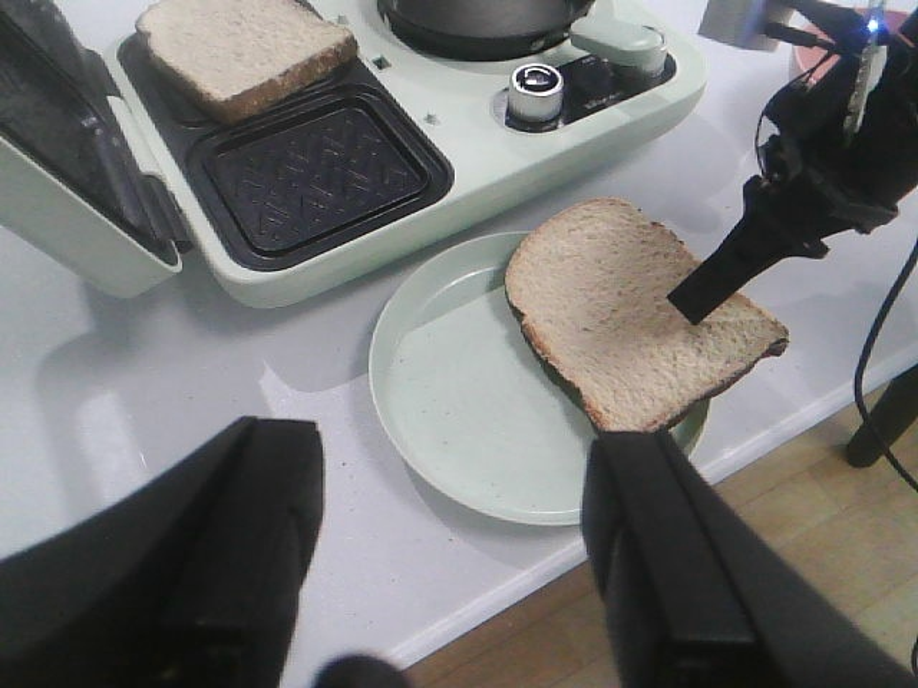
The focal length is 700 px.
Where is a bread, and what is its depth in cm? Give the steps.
Location: (591, 278)
Endpoints: (560, 215), (706, 397)
Size in the image = √((706 - 560)² + (397 - 215)²) = 233 px
True size ≈ 13.5 cm
Distance from the camera = focal length × true size / size in the image = 700 × 13.5 / 233 = 40.6 cm
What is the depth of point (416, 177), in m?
0.418
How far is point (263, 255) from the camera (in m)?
0.380
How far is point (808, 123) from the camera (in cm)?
28.9
